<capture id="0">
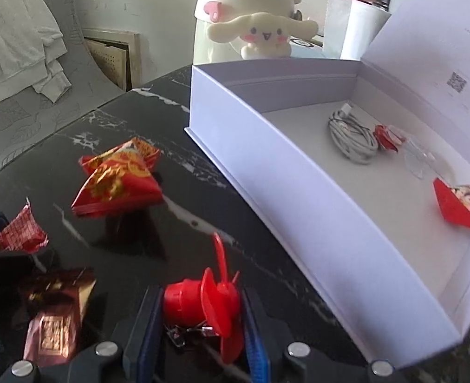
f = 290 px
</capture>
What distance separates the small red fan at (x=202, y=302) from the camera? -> ~10.1 cm
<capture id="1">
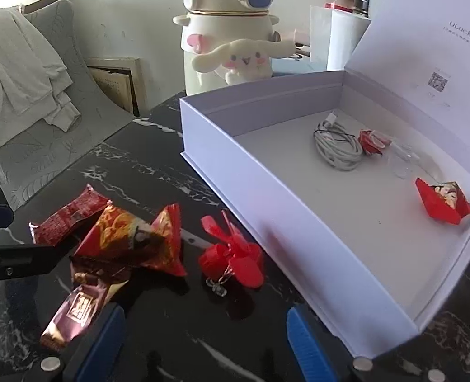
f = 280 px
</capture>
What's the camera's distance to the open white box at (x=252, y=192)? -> ~17.1 cm
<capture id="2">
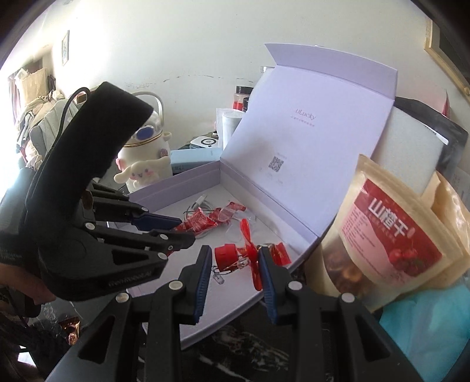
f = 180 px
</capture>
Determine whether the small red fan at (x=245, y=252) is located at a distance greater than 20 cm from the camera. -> no
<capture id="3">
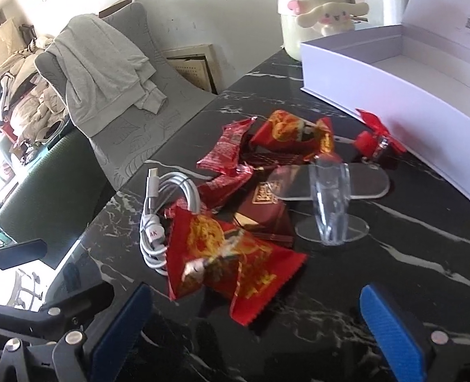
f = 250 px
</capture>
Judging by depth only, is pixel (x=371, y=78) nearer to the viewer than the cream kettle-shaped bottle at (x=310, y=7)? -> yes
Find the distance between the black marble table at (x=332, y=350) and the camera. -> ~10.3 cm
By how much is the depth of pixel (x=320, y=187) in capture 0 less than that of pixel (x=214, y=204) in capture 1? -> 8.5 cm
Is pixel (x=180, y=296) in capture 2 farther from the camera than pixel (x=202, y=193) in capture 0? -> no
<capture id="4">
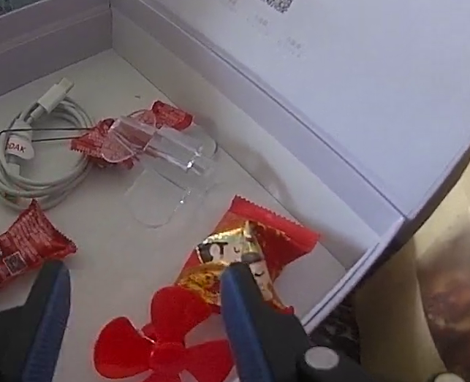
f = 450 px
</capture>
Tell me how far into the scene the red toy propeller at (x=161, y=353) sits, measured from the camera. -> ~16.3 cm
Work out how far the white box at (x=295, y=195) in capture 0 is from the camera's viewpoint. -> ~14.2 cm
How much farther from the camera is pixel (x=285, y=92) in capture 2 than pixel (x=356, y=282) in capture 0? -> 13.0 cm
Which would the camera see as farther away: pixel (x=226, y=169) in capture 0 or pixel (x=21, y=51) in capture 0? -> pixel (x=21, y=51) in capture 0
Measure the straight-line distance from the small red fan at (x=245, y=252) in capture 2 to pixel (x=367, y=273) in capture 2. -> ~12.9 cm
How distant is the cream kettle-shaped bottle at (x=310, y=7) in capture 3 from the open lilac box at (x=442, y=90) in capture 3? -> ~19.0 cm
